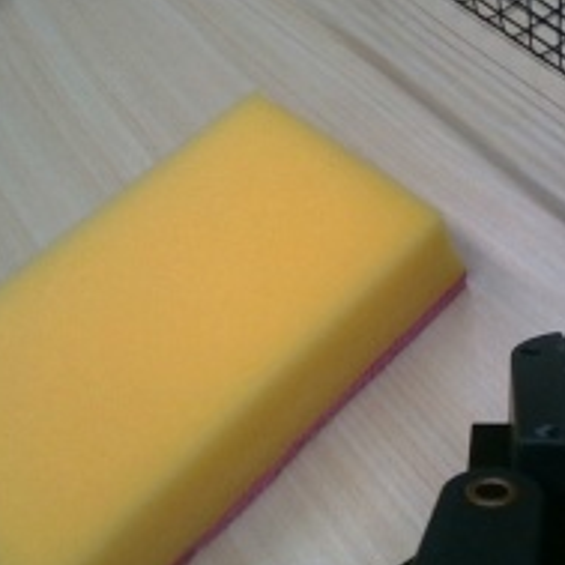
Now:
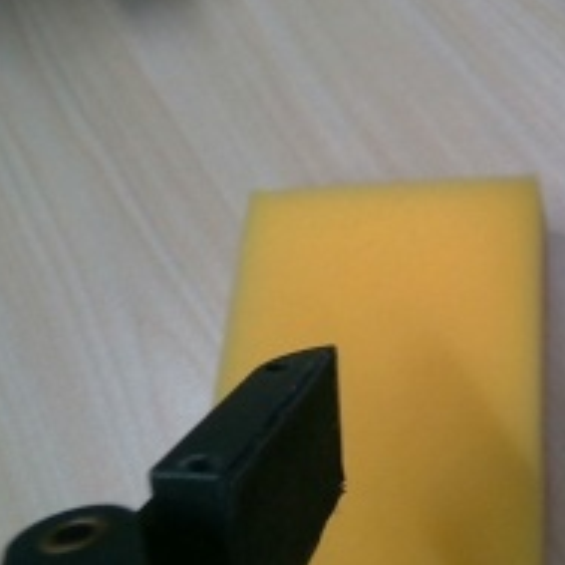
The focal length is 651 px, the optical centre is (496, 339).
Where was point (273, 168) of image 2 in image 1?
[27, 131]
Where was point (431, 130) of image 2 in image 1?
[168, 87]
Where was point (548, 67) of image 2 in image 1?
[271, 31]
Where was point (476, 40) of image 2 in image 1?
[214, 18]
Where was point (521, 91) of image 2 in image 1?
[247, 50]
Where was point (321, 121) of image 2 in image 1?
[74, 90]
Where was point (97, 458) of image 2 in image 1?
out of view
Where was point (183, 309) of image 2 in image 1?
out of view
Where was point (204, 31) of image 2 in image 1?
out of view
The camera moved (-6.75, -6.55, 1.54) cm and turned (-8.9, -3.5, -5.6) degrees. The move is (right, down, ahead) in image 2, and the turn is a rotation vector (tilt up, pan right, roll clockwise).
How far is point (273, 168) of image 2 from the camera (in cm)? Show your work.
Match in image 1: (27, 131)
Lens distortion: too large to triangulate
Depth ≈ 19.3 cm
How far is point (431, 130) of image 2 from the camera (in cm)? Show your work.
Match in image 1: (168, 87)
Lens distortion: small
Without the rotation = (168, 87) rotated by (8.9, 3.5, 5.6) degrees = (225, -60)
Shift in x = 225 - 431 = -206 px
Pixels from centre = 225 - 496 = -271 px
Depth = (focal length · move right - pixels from centre · move ahead) / shift = (651 · (-6.75) - (-271) · 1.54) / (-206) = (-4394.25 - (-417.34)) / (-206) = -3976.91 / (-206) = 19.3 cm
